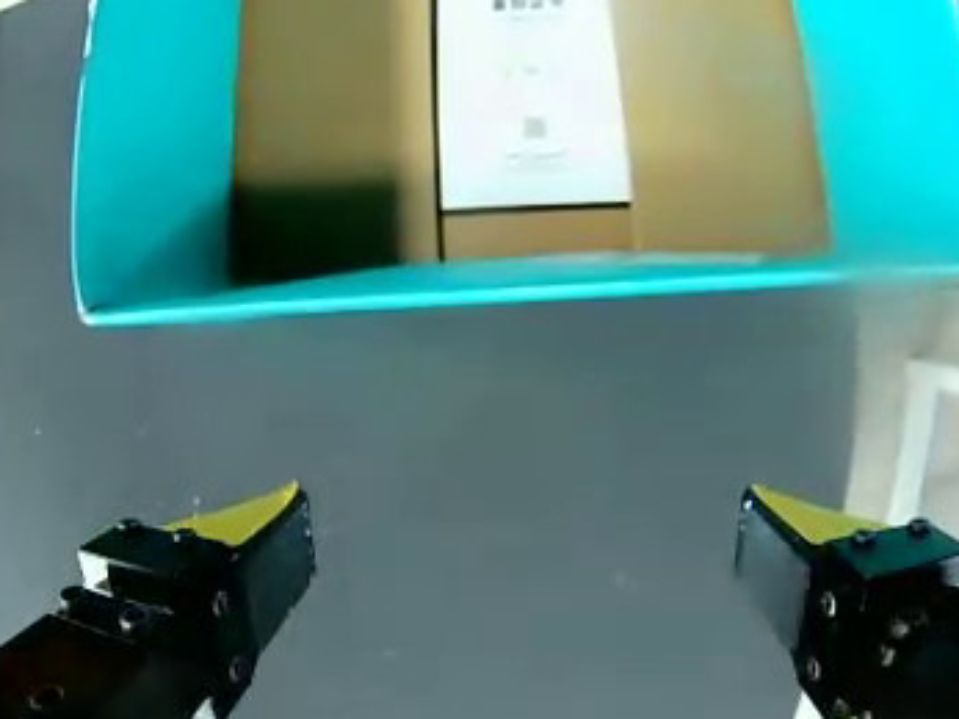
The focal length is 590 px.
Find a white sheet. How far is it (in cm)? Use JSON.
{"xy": [529, 87], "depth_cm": 34.6}
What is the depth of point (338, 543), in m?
0.350
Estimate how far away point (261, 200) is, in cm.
34.2
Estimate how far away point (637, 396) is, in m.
0.352
